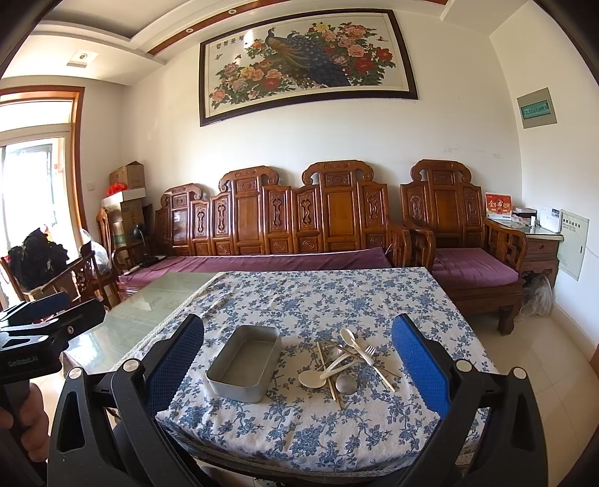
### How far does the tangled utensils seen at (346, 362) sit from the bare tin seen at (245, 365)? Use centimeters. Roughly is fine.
Approximately 24cm.

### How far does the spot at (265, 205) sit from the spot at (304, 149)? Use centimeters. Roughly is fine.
Approximately 52cm.

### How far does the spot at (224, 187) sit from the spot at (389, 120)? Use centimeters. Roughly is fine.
Approximately 142cm.

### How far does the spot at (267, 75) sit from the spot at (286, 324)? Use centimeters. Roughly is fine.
Approximately 185cm.

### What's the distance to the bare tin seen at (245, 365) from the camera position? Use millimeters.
Approximately 500mm.

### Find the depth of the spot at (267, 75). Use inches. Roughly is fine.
Approximately 57in.

